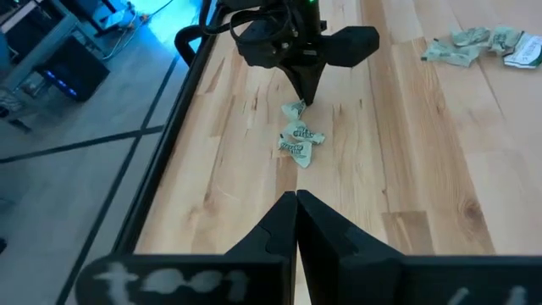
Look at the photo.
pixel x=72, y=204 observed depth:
2.05 m
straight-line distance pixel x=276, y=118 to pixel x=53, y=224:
2.34 m
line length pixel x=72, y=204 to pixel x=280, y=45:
2.38 m
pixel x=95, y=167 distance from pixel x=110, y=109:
0.77 m
